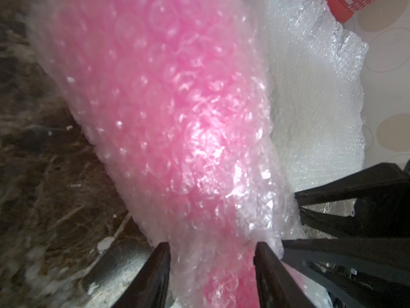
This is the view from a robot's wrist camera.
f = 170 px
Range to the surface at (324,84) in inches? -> 11.8
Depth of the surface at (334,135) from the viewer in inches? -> 12.0
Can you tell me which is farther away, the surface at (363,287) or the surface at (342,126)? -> surface at (342,126)
